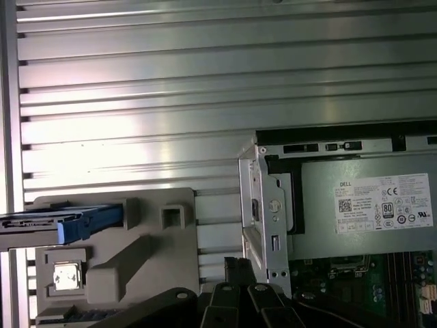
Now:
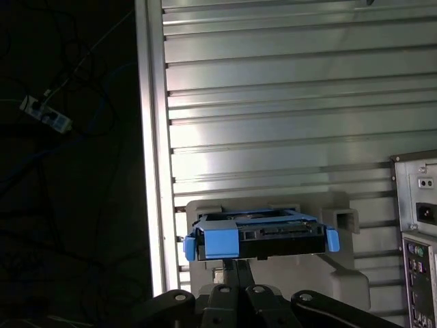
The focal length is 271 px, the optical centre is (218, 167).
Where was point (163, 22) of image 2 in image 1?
[17, 19]
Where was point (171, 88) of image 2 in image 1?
[23, 85]
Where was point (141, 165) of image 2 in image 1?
hidden
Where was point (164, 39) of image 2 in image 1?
[20, 36]
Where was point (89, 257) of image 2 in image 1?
hidden
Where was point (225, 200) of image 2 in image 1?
[72, 196]
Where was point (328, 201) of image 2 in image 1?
[173, 197]
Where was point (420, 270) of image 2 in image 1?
hidden
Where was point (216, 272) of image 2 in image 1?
[56, 266]
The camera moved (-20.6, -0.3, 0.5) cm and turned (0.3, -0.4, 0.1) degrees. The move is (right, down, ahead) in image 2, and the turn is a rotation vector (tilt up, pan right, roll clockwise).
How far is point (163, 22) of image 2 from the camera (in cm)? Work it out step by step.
Same point in image 1: (17, 19)
Lens distortion: small
With the camera's turn undone = (17, 19) rotated by (-0.3, 0.4, -0.1) degrees = (20, 22)
Parallax in x = 20 − 163 = -143 px
Pixels from centre = 20 − 218 = -198 px
Depth = (focal length × move right − pixels from centre × move ahead) / parallax = (271 × (-20.6) − (-198) × 0.5) / (-143) = (-5582.6 − (-99)) / (-143) = -5483.6 / (-143) = 38.3 cm
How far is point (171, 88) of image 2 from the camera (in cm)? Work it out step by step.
Same point in image 1: (23, 85)
Lens distortion: small
With the camera's turn undone = (23, 85) rotated by (-0.3, 0.4, -0.1) degrees = (26, 87)
Parallax in x = 26 − 171 = -145 px
Pixels from centre = 26 − 218 = -192 px
Depth = (focal length × move right − pixels from centre × move ahead) / parallax = (271 × (-20.6) − (-192) × 0.5) / (-145) = (-5582.6 − (-96)) / (-145) = -5486.6 / (-145) = 37.8 cm
